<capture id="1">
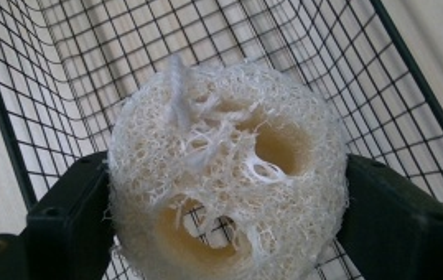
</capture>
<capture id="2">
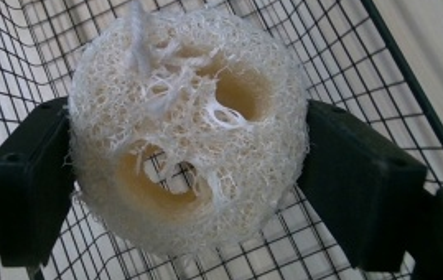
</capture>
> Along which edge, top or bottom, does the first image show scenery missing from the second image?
top
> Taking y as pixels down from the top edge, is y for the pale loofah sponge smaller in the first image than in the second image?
no
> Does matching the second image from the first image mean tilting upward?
no
